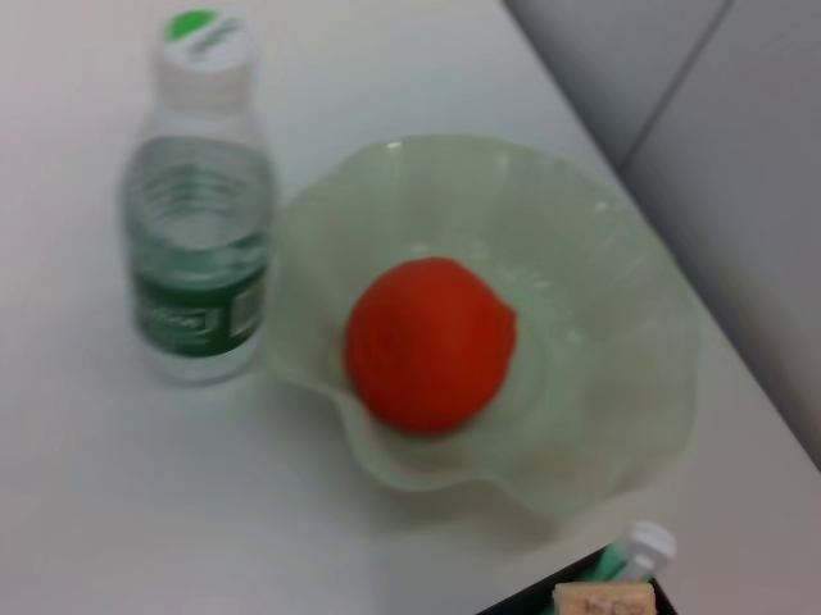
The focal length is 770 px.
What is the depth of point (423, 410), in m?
0.346
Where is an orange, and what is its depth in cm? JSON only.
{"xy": [431, 333], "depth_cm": 34.3}
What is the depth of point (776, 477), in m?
0.418
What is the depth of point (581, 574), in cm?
25.6
